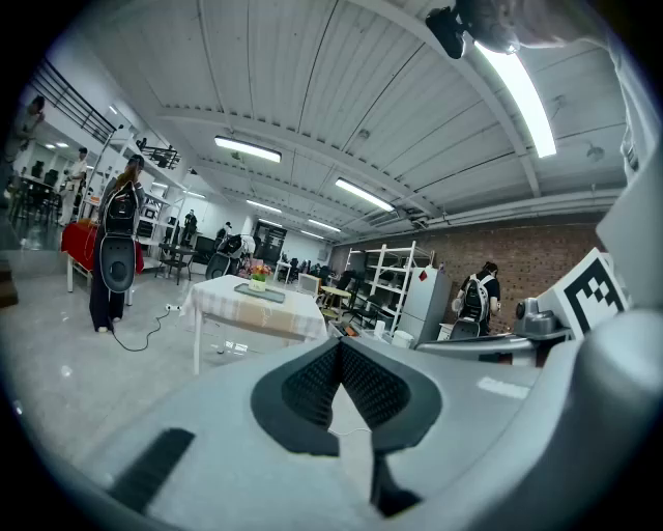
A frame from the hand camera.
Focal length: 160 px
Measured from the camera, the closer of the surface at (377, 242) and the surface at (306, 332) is the surface at (306, 332).
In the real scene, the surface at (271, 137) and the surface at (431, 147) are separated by 7.1 feet, point to point.
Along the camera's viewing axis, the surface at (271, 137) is 5.9 feet out.
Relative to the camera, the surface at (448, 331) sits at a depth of 5.8 feet.
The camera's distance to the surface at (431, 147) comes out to 5.0 feet.
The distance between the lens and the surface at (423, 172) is 6.6 feet.
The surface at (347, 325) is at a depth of 7.1 feet.
